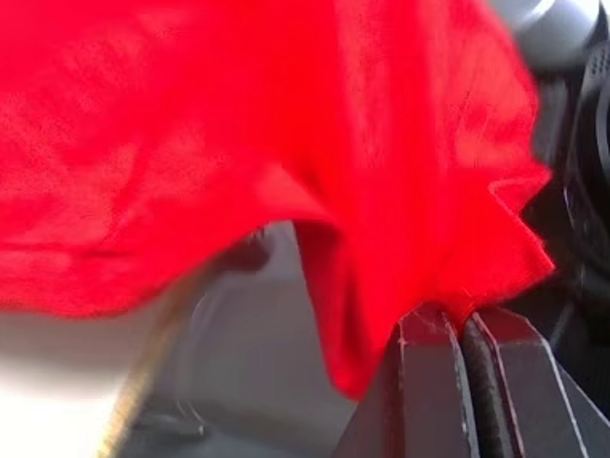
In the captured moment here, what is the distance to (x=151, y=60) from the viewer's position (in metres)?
0.134

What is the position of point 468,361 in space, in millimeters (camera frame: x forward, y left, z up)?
(76, -20, -16)

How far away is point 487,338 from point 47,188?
0.092m

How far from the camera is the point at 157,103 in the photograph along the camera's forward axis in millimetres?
131

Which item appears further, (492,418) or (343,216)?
(343,216)

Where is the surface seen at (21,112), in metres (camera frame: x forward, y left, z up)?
(0.135, 0.056, 0.023)

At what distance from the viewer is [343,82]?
10.2 cm

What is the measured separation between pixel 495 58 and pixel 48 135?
8.8 centimetres

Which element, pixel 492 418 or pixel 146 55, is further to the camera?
pixel 146 55

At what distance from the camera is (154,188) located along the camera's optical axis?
0.411ft

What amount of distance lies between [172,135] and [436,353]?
75mm

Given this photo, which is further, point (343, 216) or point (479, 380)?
point (343, 216)

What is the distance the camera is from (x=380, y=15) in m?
0.102

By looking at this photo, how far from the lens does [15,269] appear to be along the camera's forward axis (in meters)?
0.124

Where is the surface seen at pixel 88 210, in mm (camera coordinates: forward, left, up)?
(127, 41, 3)

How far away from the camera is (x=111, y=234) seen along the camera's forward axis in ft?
0.410

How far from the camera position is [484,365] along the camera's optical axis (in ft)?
0.235

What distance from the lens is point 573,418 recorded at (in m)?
0.063

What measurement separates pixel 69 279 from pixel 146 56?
4.7cm

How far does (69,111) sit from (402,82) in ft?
0.233

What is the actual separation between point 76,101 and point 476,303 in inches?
3.62
